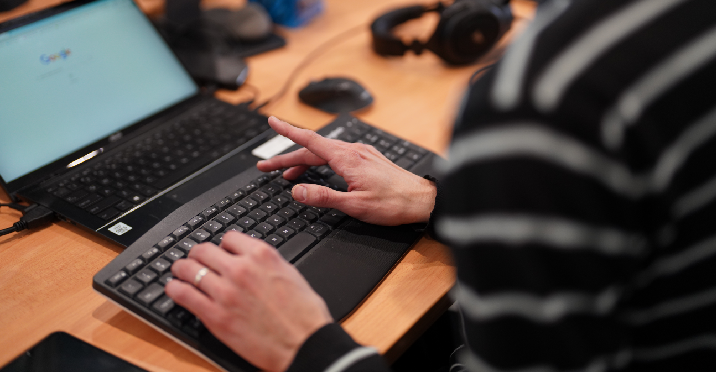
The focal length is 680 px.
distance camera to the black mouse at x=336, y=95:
93 cm
